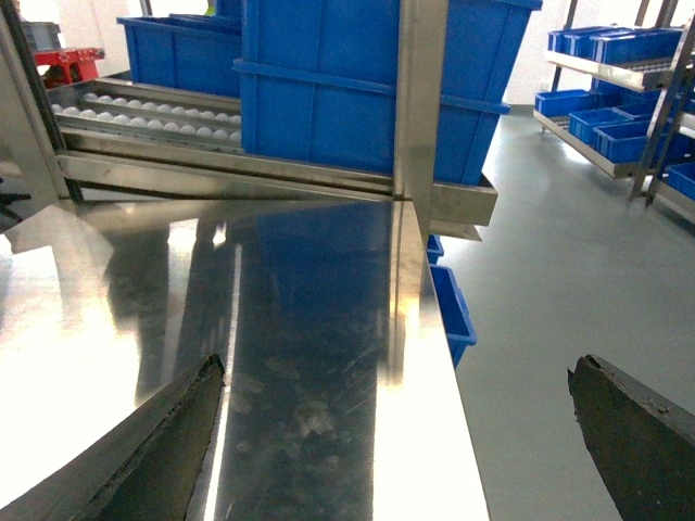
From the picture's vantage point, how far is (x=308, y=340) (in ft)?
1.423

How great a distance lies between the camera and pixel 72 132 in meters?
0.755

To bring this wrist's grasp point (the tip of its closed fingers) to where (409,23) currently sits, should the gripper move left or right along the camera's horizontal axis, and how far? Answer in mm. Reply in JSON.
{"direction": "right", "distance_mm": 69}

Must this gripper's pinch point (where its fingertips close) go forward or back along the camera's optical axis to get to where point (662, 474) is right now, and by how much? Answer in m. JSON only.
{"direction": "back", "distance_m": 0.030}

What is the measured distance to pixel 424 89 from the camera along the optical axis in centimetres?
65.9

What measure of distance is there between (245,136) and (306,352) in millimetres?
534

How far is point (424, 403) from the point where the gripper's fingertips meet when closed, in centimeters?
28.0

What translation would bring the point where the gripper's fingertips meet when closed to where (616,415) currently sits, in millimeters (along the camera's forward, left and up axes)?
(-20, -40, -4)

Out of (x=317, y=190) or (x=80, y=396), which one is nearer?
(x=80, y=396)

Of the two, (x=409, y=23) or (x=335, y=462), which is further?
(x=409, y=23)

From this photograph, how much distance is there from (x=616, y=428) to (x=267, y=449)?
0.940 feet

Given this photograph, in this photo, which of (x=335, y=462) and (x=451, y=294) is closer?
(x=335, y=462)

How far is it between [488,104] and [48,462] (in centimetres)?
75.5

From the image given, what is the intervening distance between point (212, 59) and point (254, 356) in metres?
1.026

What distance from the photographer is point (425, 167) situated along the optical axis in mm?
721

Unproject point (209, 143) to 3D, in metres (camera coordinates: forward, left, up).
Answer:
(0.916, 0.308, 0.268)

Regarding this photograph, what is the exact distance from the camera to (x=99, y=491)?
2.55 inches

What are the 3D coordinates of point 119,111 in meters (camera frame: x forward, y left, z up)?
(1.033, 0.562, 0.382)

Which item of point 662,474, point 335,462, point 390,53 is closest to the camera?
point 662,474

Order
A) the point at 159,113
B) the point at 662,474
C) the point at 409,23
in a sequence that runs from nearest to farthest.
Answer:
1. the point at 662,474
2. the point at 409,23
3. the point at 159,113

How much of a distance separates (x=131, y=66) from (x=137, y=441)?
1.359 metres

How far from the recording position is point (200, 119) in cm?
104.7

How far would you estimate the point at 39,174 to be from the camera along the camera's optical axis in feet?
2.403

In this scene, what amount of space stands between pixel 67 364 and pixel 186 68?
1.011m

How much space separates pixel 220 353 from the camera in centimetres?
41.7

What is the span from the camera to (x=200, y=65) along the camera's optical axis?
3.814 ft

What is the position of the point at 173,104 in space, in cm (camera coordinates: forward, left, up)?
(114.1, 47.9, 43.9)
